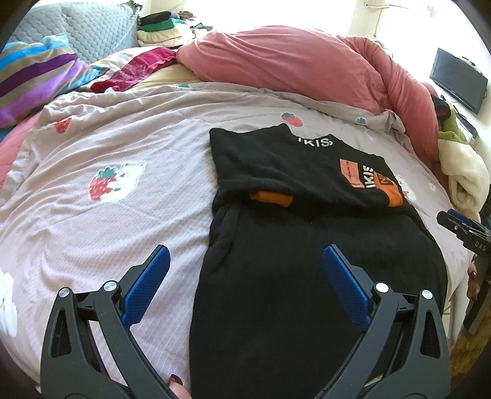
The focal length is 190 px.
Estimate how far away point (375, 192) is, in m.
0.26
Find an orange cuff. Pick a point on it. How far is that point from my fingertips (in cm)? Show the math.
Where the fingertips would meet: pixel (244, 245), depth ≈ 13.1 cm
Orange cuff: pixel (270, 198), depth ≈ 22.1 cm
Ahead = object depth - fingertip depth = 22.1 - 13.1 = 9.0 cm
Right of the fingertips ≈ 3.0 cm
Down from the fingertips ≈ -3.2 cm
Distance = sqrt(ahead^2 + right^2 + down^2) = sqrt(9.0^2 + 3.0^2 + (-3.2)^2) = 10.0 cm
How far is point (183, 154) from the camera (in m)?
0.28
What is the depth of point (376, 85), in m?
0.48
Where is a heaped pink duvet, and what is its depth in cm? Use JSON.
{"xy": [291, 71], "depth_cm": 45.3}
